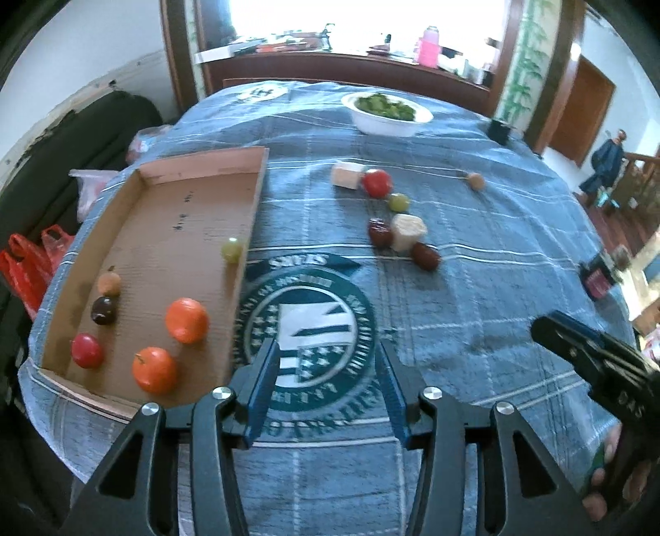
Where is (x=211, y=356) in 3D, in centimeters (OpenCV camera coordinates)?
(-8.6, 5.7, 16.8)

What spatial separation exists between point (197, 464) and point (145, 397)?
153 mm

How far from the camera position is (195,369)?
0.529ft

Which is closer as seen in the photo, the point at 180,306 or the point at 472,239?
the point at 180,306

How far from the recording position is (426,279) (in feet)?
0.706

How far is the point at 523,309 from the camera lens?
0.198m

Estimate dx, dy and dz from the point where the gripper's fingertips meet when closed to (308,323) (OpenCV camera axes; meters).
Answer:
(-0.014, -0.001, 0.060)

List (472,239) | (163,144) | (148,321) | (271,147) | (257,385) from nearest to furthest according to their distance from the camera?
1. (257,385)
2. (148,321)
3. (472,239)
4. (271,147)
5. (163,144)

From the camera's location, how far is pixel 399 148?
0.337 meters

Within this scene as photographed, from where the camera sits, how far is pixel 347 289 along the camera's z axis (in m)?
0.207

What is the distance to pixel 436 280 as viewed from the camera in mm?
215

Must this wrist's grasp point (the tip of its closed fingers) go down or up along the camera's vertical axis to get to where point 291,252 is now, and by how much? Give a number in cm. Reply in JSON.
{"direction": "up", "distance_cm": 5.9}

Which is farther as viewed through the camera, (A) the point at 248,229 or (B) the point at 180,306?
(A) the point at 248,229

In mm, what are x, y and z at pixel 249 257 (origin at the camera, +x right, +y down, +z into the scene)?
(-70, -20, 223)

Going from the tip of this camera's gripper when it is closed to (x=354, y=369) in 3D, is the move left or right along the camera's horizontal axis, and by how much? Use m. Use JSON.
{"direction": "right", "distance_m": 0.020}

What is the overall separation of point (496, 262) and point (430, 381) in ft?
0.506

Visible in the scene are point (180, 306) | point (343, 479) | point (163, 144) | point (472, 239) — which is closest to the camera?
point (343, 479)

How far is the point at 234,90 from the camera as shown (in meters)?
0.492

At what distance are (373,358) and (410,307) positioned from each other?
0.054 m

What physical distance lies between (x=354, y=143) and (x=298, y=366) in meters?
0.315

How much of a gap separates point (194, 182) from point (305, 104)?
0.322 meters

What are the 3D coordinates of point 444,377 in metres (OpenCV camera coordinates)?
(0.087, 0.073, 0.166)

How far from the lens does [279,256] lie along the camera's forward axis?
22.4 centimetres

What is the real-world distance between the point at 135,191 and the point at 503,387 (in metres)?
0.471

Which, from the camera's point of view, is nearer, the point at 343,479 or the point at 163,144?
the point at 343,479

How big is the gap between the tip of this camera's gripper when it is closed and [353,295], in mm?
79

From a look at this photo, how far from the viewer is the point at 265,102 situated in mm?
447
